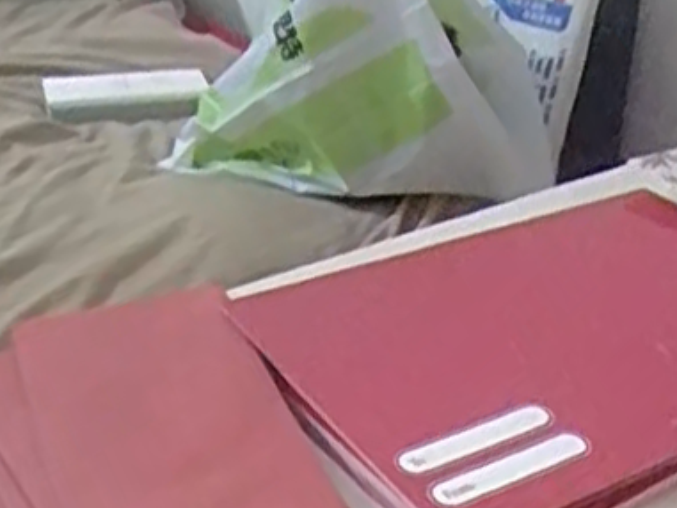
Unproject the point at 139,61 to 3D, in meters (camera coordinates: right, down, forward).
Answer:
(-0.218, -0.211, 1.153)

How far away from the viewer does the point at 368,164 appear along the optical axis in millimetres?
833

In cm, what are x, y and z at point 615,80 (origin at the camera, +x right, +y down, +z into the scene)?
(25.0, -15.6, 94.9)

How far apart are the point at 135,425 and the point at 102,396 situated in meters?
0.030

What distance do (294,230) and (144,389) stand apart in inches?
17.20

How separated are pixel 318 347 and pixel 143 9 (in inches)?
38.73

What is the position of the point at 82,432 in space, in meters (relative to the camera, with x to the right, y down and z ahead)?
(-0.093, 0.065, 0.389)

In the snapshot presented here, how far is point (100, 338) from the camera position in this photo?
438 millimetres

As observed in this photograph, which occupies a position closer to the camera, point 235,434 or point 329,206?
point 235,434

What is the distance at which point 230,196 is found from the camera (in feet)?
2.824

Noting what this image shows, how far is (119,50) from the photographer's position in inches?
47.07

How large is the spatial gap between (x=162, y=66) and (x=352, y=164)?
14.33 inches

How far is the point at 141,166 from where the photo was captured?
3.092 ft

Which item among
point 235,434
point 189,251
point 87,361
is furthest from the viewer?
point 189,251

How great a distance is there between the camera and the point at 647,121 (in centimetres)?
94.4

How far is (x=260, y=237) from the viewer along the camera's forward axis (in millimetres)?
819

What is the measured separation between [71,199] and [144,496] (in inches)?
22.33

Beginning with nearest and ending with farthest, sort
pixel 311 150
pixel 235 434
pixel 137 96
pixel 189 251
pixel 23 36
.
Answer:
pixel 235 434 < pixel 189 251 < pixel 311 150 < pixel 137 96 < pixel 23 36

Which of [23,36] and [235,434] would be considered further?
[23,36]

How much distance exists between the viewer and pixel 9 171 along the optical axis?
955 millimetres

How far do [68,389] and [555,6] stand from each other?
0.608 metres

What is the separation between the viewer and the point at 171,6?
1410mm

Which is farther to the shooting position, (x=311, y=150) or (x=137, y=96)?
(x=137, y=96)
